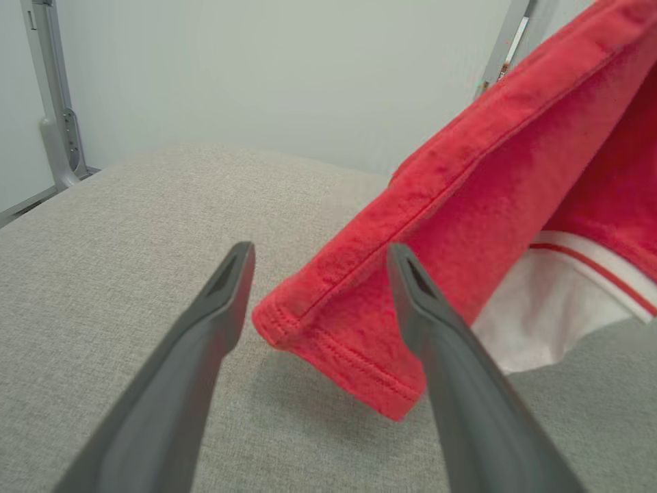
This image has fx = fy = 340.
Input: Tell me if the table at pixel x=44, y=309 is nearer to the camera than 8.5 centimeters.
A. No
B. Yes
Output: A. No
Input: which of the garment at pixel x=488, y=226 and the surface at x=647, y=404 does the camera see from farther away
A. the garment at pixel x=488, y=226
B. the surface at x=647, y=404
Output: B. the surface at x=647, y=404
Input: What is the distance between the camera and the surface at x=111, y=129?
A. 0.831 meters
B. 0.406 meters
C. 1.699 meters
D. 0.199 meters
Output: A. 0.831 meters
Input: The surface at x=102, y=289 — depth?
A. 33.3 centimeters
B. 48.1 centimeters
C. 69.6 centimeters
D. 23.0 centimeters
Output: D. 23.0 centimeters
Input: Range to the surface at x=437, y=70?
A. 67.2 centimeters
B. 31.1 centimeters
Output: A. 67.2 centimeters
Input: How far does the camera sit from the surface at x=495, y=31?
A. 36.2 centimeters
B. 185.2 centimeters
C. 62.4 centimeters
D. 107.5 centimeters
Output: C. 62.4 centimeters
